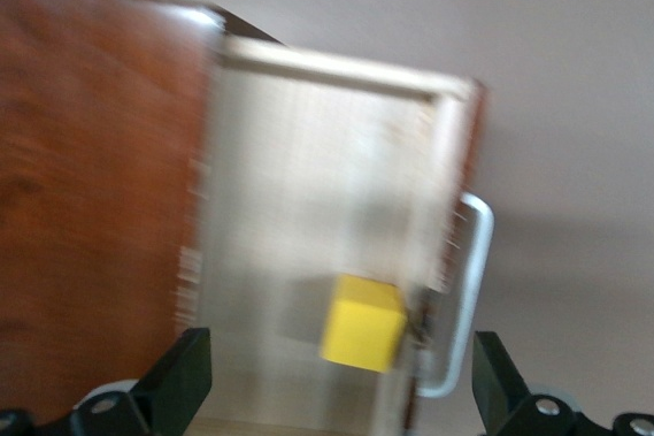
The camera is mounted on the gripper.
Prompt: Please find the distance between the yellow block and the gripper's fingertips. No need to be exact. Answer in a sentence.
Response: The fingertips are 154 mm from the yellow block.

